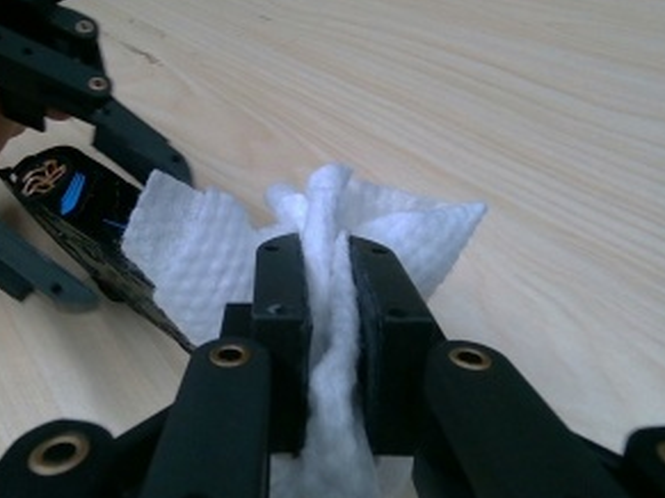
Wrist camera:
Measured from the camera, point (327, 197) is 11cm away.
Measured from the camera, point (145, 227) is 12cm away.
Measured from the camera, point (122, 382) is 18cm away.
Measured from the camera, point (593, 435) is 15cm away.
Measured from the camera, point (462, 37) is 30cm away.
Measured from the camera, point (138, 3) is 41cm away.
